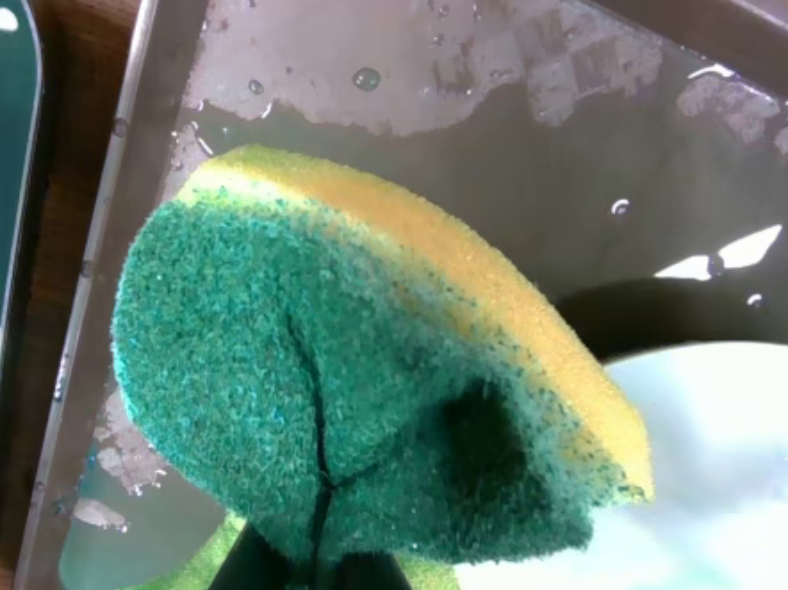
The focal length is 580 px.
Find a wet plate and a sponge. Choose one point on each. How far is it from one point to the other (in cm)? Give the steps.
Wet plate: at (653, 175), depth ≈ 17.1 cm
Sponge: at (368, 389), depth ≈ 6.9 cm
Difference in the image plane ≈ 10.8 cm
Depth difference = 17.1 - 6.9 = 10.2 cm
Straight-line distance = √(difference in the image plane² + depth difference²) = √(10.8² + 10.2²) = 14.9 cm
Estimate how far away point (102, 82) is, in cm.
14.9
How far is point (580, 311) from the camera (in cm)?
19.0
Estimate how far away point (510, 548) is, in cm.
6.9
